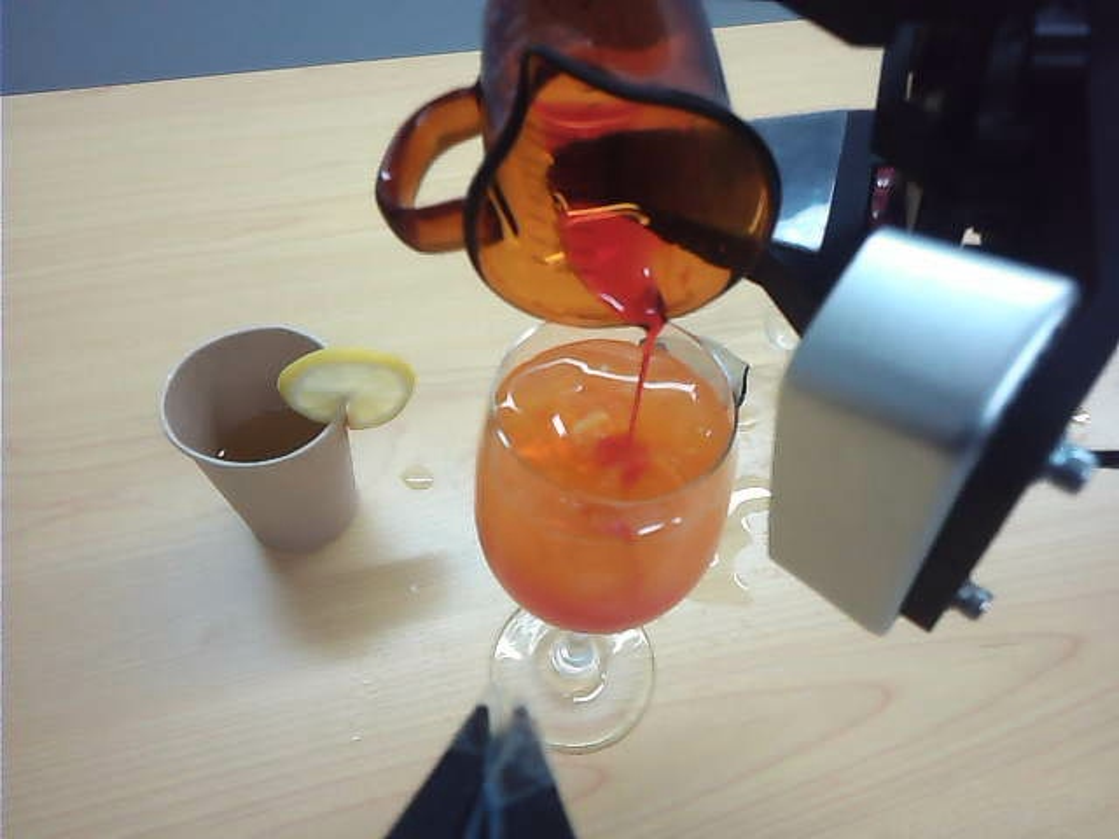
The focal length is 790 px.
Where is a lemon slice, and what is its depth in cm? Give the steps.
Position in the image: (347, 383)
Endpoints: (278, 383), (412, 392)
Size in the image = sqrt((412 - 278)**2 + (392 - 383)**2) = 134 px
Real size ~ 5.3 cm
Depth = focal length * real size / size in the image = 790 * 5.3 / 134 = 31.2 cm
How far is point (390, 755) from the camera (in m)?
0.34
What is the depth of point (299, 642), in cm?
36.5
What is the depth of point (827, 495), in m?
0.11
